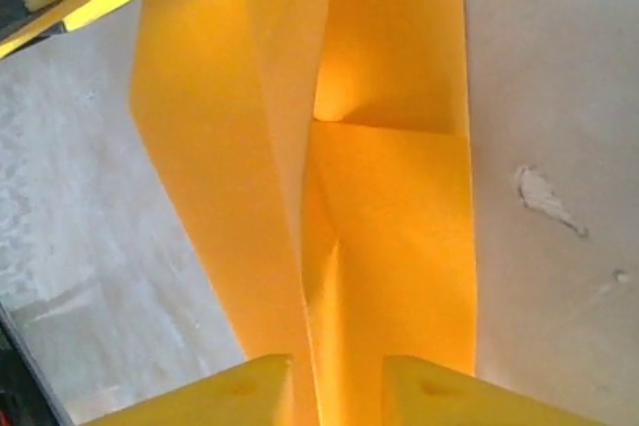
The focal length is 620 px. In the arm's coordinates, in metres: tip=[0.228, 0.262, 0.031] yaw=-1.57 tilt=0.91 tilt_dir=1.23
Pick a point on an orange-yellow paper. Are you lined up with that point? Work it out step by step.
Orange-yellow paper: at (299, 102)
Spot straight below the gripper: (440, 340)
Offset right in the picture ≈ -0.037 m
Offset up in the picture ≈ 0.039 m
Picture right, in the arm's axes = (cos(yaw), sin(yaw)) = (cos(-1.57), sin(-1.57)) = (0.001, -1.000)
Picture up, in the arm's axes = (-sin(yaw), cos(yaw)) = (1.000, 0.001)
Move = offset right × picture right + offset up × picture up = -0.037 × (0.001, -1.000) + 0.039 × (1.000, 0.001) = (0.039, 0.037) m
New position = tip + move = (0.228, 0.262) + (0.039, 0.037) = (0.267, 0.299) m
Distance to move = √(0.039² + 0.037²) = 0.054 m
Lined up (within 0.02 m)? 0.054 ≥ 0.02, so no
